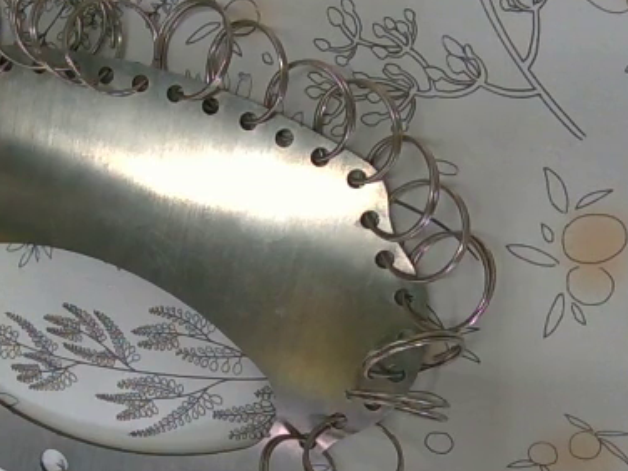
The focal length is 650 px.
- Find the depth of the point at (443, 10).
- 150 millimeters
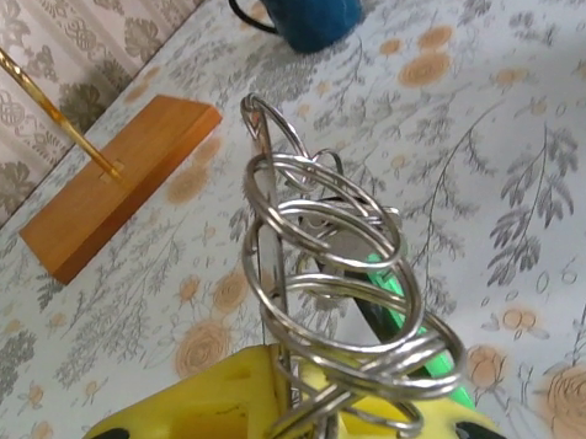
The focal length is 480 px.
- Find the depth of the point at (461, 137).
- 306 millimeters
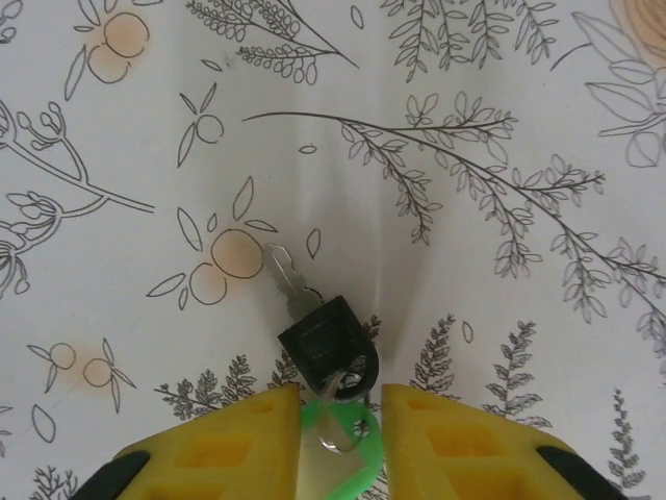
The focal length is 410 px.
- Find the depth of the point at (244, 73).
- 96 millimeters
